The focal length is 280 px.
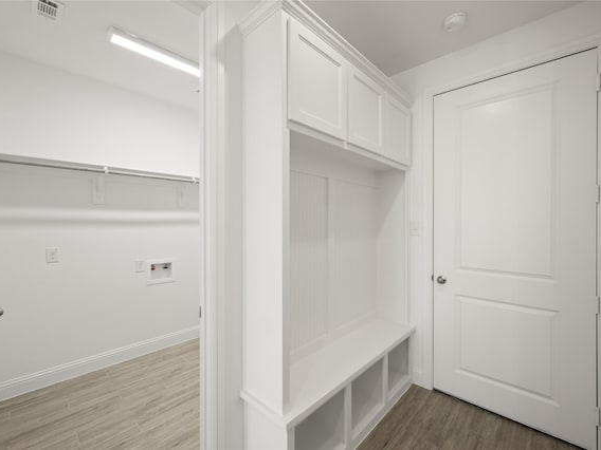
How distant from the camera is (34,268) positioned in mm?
2290

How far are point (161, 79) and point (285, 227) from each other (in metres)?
2.31

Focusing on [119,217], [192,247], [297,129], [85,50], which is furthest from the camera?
[192,247]

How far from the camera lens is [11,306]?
86.5 inches

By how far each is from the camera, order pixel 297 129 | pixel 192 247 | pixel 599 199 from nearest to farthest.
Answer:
pixel 297 129, pixel 599 199, pixel 192 247

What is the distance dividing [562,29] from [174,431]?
3.53 m

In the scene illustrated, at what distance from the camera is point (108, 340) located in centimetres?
267

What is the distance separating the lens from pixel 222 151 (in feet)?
4.53

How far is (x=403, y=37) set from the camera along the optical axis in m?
1.99

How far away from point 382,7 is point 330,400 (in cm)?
242

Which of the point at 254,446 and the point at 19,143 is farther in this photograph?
the point at 19,143

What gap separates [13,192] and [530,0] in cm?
381

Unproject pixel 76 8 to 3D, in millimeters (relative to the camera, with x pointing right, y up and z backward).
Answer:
(-1399, 1354, -1755)

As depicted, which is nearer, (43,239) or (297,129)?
(297,129)

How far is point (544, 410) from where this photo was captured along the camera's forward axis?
1.78 metres

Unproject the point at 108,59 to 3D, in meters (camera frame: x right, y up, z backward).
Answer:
(-1.56, 1.35, -2.29)

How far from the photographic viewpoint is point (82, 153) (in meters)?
2.54

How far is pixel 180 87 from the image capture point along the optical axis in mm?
2785

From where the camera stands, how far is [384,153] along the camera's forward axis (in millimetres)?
1955

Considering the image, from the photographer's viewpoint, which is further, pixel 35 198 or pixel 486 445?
pixel 35 198

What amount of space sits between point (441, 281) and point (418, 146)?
1.10 meters

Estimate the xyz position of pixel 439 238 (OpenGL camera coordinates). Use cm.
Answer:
(109, -10, -221)

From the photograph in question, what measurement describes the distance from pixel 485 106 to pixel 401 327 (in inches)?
69.8
